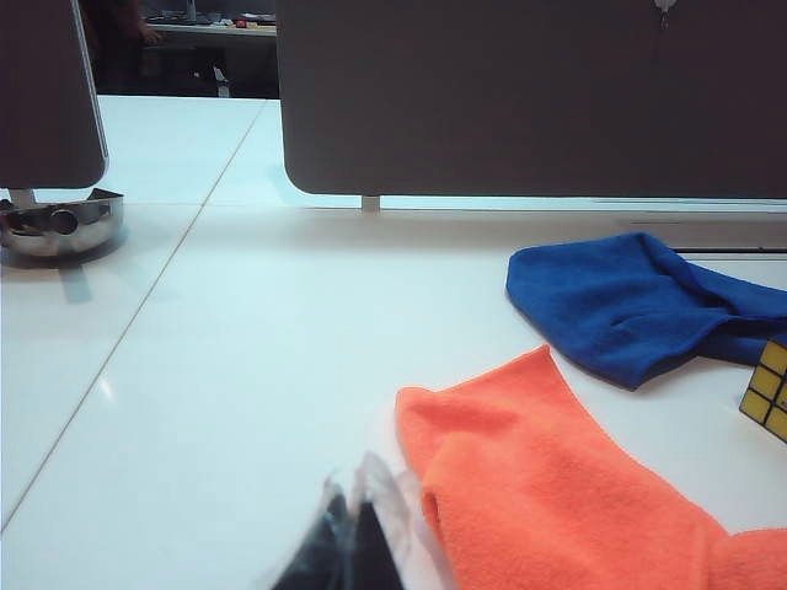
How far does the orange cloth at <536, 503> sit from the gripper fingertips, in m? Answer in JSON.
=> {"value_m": 0.211}
